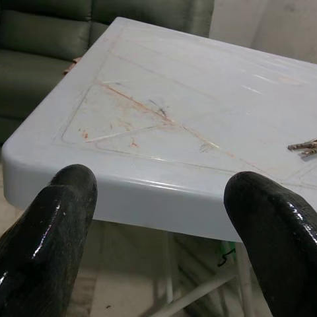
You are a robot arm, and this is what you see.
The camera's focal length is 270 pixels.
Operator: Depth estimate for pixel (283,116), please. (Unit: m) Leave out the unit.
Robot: 0.370
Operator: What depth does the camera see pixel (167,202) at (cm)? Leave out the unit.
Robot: 19.3
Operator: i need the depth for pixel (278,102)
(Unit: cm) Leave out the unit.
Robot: 42.6
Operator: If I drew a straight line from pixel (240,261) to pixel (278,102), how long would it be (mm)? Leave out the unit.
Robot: 333
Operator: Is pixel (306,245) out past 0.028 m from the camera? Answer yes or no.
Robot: Yes.
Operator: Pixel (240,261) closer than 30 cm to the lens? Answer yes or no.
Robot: No.
